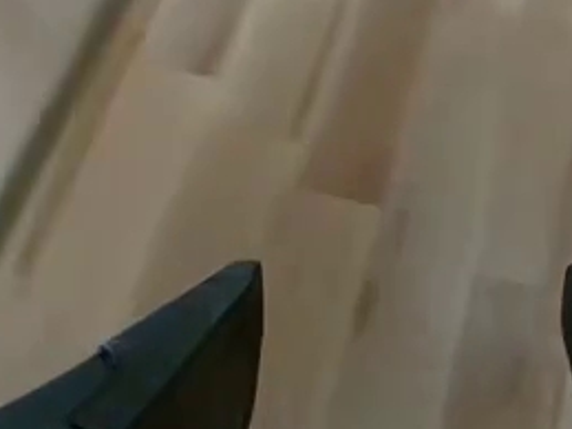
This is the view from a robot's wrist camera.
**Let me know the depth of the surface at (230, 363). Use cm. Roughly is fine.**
9 cm

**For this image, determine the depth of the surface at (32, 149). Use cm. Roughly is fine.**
17 cm

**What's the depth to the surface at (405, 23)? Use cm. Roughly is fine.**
35 cm

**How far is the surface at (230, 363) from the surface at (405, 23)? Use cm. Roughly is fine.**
29 cm

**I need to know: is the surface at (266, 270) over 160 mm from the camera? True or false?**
true

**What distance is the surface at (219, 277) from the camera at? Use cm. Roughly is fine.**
10 cm

